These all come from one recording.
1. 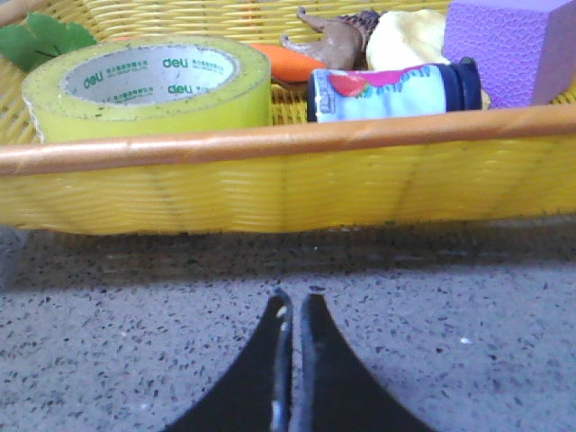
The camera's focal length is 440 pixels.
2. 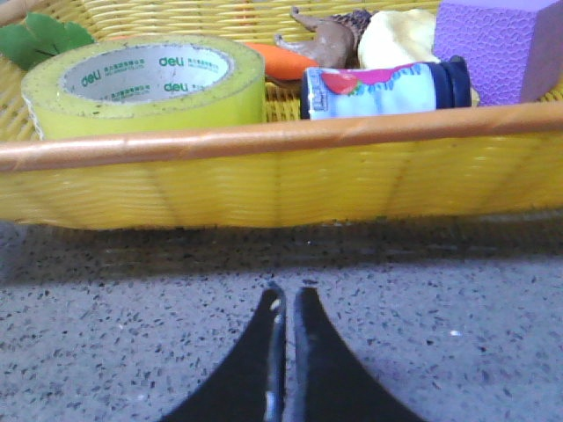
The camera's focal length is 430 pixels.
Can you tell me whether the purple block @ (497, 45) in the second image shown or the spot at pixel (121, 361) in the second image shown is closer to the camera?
In the comparison between the purple block @ (497, 45) in the second image shown and the spot at pixel (121, 361) in the second image shown, the closer to the camera is the spot at pixel (121, 361) in the second image shown.
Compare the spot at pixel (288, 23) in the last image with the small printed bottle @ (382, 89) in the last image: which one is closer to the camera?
Comparing the spot at pixel (288, 23) in the last image with the small printed bottle @ (382, 89) in the last image, the nearer to the camera is the small printed bottle @ (382, 89) in the last image.
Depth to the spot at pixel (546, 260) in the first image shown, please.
In camera coordinates, the spot at pixel (546, 260) in the first image shown has a depth of 184 millimeters.
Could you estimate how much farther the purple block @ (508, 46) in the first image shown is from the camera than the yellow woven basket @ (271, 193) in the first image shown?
The camera's distance to the purple block @ (508, 46) in the first image shown is greater than its distance to the yellow woven basket @ (271, 193) in the first image shown by 93 millimeters.
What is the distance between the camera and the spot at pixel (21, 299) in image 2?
The spot at pixel (21, 299) in image 2 lies at roughly 173 millimeters from the camera.
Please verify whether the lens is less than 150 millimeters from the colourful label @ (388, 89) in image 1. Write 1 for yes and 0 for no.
0
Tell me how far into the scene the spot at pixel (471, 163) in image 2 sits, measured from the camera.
The depth of the spot at pixel (471, 163) in image 2 is 149 millimeters.
